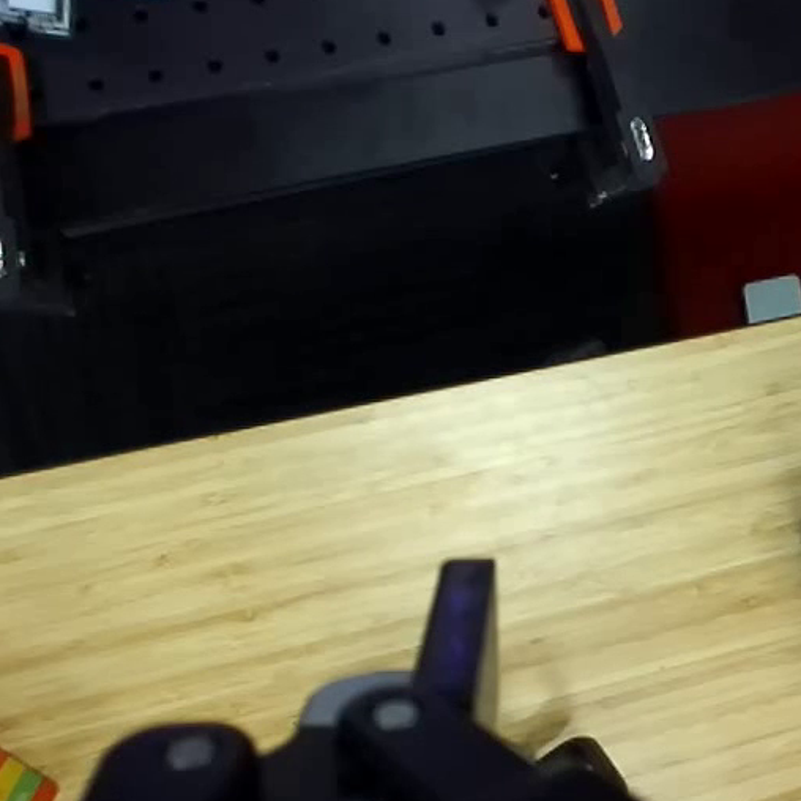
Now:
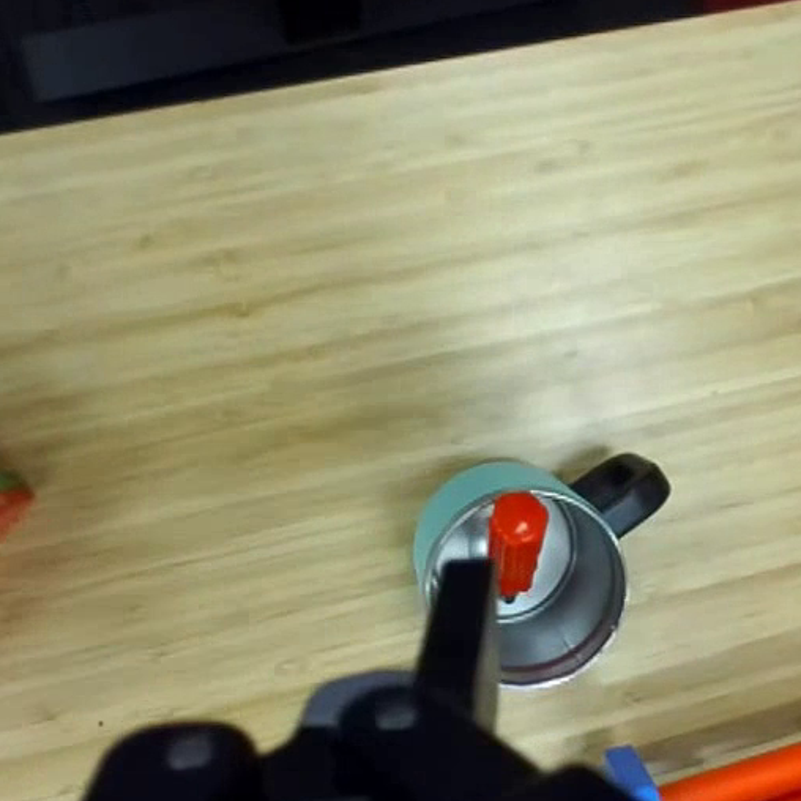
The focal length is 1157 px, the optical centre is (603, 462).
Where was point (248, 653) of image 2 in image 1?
out of view
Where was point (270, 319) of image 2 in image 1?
[272, 622]
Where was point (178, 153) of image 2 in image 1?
[193, 483]
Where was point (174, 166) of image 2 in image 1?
[189, 494]
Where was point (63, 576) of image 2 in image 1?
out of view
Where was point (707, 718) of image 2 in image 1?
out of view
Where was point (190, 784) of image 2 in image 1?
on the gripper
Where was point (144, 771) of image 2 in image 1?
on the gripper
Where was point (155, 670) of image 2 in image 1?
out of view
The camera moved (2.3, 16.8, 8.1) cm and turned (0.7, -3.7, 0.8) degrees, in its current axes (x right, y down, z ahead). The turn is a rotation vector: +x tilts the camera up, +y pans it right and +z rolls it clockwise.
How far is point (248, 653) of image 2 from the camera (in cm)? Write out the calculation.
Match in image 1: out of view, so can't triangulate
Depth ≈ 57.8 cm
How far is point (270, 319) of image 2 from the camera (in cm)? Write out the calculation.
Match in image 1: (272, 622)
Lens distortion: small
Corrected for the turn = (272, 622) rotated by (-0.7, 3.7, -0.8) degrees = (353, 638)
Shift in y = 638 - 319 = 319 px
Pixels from centre = 638 - 462 = 176 px
Depth = (focal length * move down - pixels from centre * move ahead) / shift = (1157 * 16.8 - 176 * 8.1) / 319 = (19437.6 - 1425.6) / 319 = 18012 / 319 = 56.5 cm
